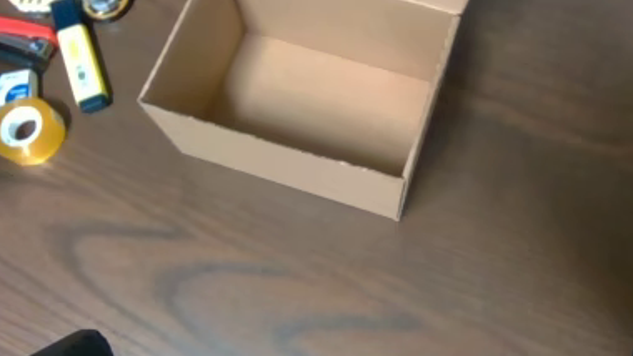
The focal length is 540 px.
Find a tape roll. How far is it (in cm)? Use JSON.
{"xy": [25, 132], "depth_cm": 46.4}
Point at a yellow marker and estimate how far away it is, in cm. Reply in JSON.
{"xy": [74, 35], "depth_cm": 47.8}
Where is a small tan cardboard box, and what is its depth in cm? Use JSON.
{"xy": [292, 87], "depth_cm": 47.7}
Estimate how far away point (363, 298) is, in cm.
41.7
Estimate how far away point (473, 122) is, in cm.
46.5
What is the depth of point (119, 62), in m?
0.487
